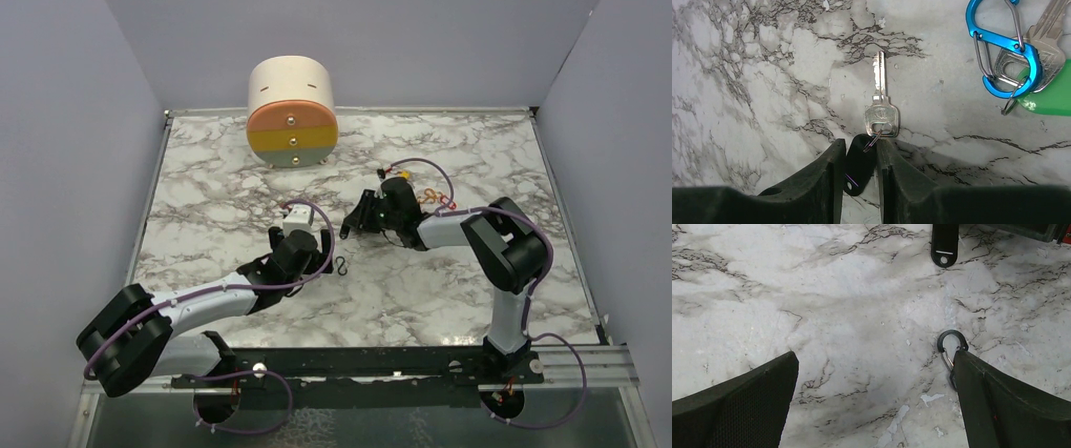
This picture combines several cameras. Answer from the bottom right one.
Is the black tag at column 944, row 241 on the left or right of the gripper as seen in the photo?
[A] left
[B] right

[B]

remaining TCP advance to the black tag at column 944, row 241?
[A] 3.3 cm
[B] 6.0 cm
[C] 1.8 cm
[D] 11.0 cm

[D]

